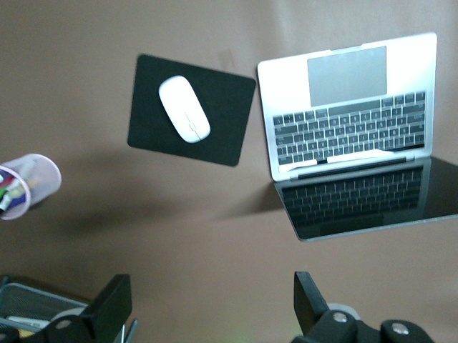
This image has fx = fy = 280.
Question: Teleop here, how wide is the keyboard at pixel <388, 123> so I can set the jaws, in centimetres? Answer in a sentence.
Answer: A gripper closing on the keyboard at pixel <388, 123> needs an opening of about 8.5 cm.

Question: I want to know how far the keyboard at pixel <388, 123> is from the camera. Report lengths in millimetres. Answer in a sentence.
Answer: From where the picture was taken, the keyboard at pixel <388, 123> is about 495 mm away.

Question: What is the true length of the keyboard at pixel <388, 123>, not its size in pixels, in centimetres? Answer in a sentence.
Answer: The object referred to as the keyboard at pixel <388, 123> is roughly 27.0 cm long.

